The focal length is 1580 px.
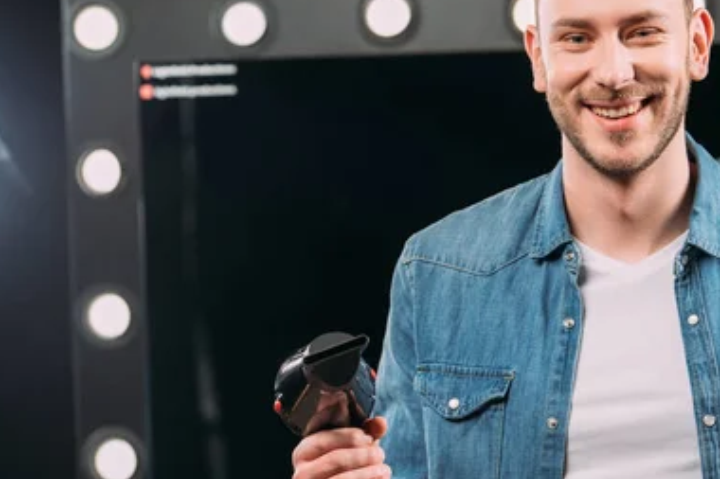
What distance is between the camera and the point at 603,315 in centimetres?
148

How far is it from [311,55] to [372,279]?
1.13 feet

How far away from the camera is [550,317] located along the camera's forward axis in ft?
4.95

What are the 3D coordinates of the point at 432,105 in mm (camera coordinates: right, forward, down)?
(107, 2309, -197)

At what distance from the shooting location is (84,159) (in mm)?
2400

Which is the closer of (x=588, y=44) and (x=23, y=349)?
(x=588, y=44)

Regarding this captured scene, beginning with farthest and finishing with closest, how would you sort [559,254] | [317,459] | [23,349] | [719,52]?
[23,349]
[719,52]
[559,254]
[317,459]

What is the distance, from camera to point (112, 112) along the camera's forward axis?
7.86 ft

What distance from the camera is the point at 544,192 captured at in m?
1.60

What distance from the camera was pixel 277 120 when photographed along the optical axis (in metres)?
2.34

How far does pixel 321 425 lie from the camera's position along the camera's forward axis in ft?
4.07

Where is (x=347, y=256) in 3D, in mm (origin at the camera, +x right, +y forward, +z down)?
(-18, 2342, 25)

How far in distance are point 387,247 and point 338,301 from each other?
0.37ft

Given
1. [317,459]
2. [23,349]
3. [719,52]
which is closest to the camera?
[317,459]

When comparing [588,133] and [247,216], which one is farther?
[247,216]

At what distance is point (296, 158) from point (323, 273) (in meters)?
0.18

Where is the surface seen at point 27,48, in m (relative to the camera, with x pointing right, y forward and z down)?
(-0.59, 2.84, -0.34)

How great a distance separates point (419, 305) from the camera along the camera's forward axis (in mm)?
1585

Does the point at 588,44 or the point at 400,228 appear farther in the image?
the point at 400,228

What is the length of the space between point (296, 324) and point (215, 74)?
39 centimetres

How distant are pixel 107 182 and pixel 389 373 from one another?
92 cm

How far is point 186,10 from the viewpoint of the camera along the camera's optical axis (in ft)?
7.82

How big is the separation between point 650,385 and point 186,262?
1.09 m
